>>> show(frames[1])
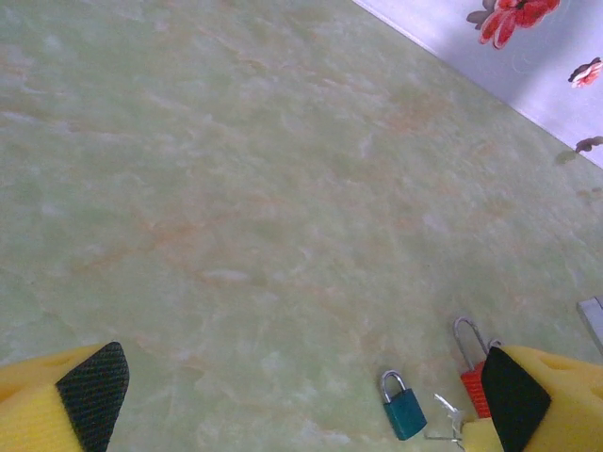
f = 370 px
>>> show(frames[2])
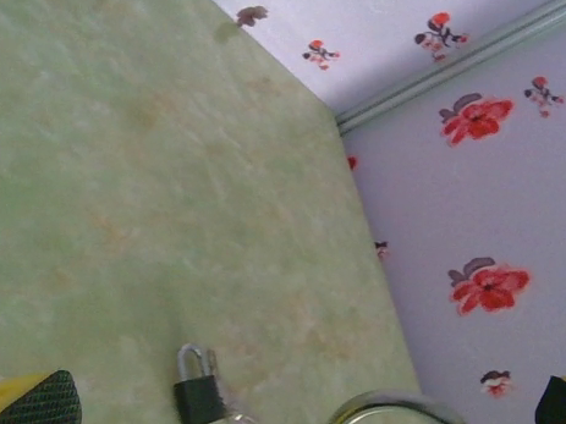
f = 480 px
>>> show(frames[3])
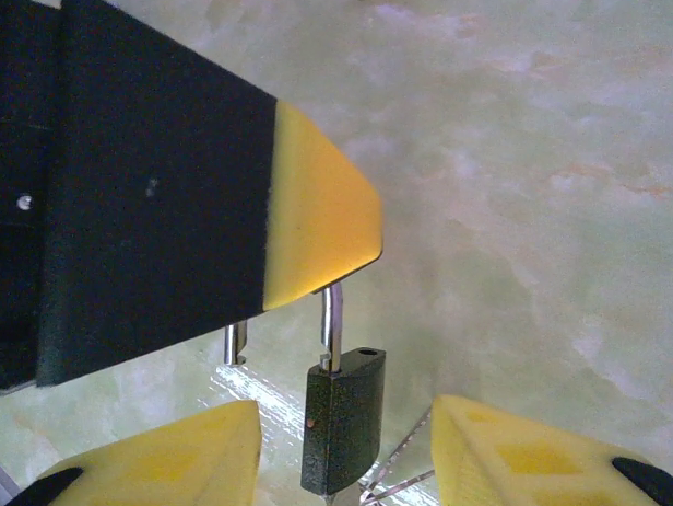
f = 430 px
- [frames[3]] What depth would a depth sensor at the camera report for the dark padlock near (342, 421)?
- 10.5 cm.
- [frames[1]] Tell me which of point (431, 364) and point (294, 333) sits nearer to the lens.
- Point (294, 333).
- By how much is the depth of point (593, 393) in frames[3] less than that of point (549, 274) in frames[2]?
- 54.8 cm.
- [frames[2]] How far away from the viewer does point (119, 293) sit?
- 29.0 cm.
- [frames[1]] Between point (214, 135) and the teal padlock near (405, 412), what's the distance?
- 24.5 cm.
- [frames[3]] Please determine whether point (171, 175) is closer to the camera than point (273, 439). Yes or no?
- Yes.
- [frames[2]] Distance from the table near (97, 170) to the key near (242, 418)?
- 19.6 cm.
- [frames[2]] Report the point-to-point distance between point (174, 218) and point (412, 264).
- 51.5 cm.
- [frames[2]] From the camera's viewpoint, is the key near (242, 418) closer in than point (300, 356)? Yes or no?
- Yes.
